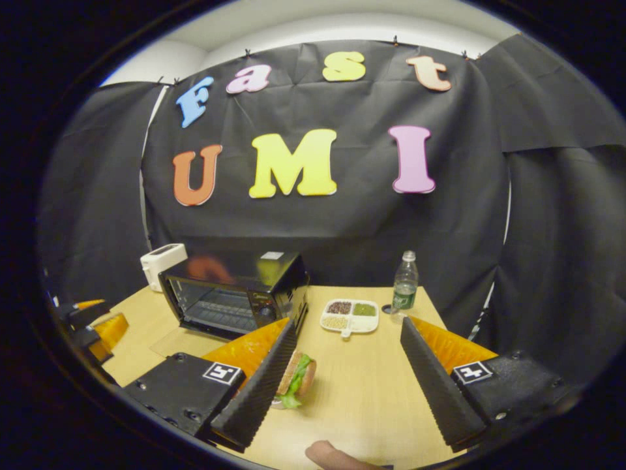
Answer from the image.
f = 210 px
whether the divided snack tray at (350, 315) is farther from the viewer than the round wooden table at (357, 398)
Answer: Yes.
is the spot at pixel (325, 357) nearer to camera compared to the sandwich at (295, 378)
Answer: No.
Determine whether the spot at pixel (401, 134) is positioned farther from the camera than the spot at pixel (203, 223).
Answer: No.
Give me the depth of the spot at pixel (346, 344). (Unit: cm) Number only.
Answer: 45.0
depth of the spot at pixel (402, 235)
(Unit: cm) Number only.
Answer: 76.1
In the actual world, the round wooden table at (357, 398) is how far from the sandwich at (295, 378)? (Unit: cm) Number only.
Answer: 16.3
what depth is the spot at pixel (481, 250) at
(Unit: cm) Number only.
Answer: 68.5
